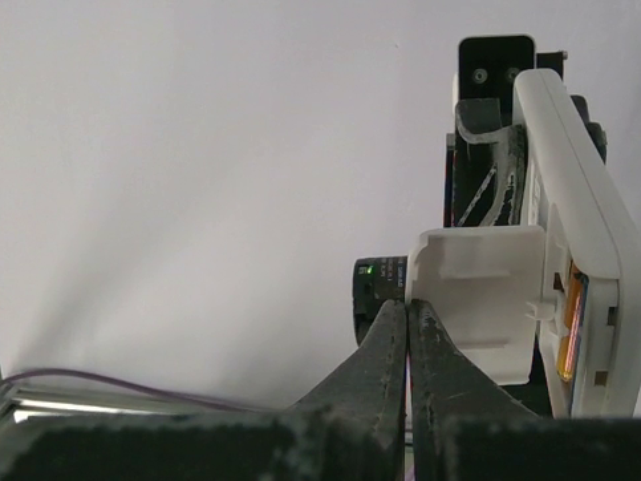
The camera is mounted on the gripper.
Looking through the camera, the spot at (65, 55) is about 0.66 m away.
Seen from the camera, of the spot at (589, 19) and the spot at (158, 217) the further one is the spot at (158, 217).
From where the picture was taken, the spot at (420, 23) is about 0.59 m away.
